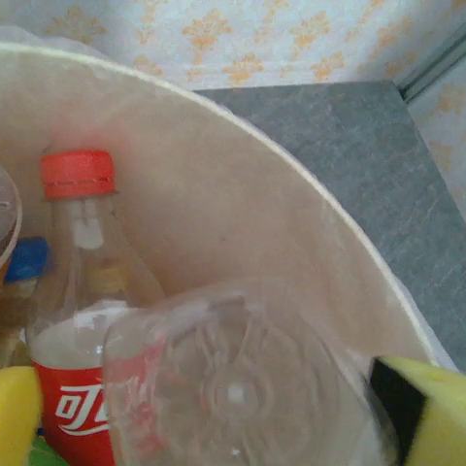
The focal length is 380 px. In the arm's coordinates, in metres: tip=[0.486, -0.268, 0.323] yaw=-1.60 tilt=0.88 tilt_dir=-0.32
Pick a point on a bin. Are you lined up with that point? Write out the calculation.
Bin: at (280, 223)
Going straight down, the gripper lands at: (101, 384)
Offset right in the image ≈ 0.042 m
Offset up in the image ≈ 0.057 m
Image right, in the arm's axes = (cos(yaw), sin(yaw)) = (cos(-1.60), sin(-1.60)) = (-0.029, -1.000)
Image up, in the arm's axes = (-sin(yaw), cos(yaw)) = (1.000, -0.029)
Move = offset right * image right + offset up * image up = 0.042 * (-0.029, -1.000) + 0.057 * (1.000, -0.029) = (0.056, -0.044) m
New position = tip + move = (0.486, -0.268) + (0.056, -0.044) = (0.542, -0.312) m
Distance to move = sqrt(0.056^2 + (-0.044)^2) = 0.071 m
Lined up (within 0.02 m)? 0.071 >= 0.02, so no
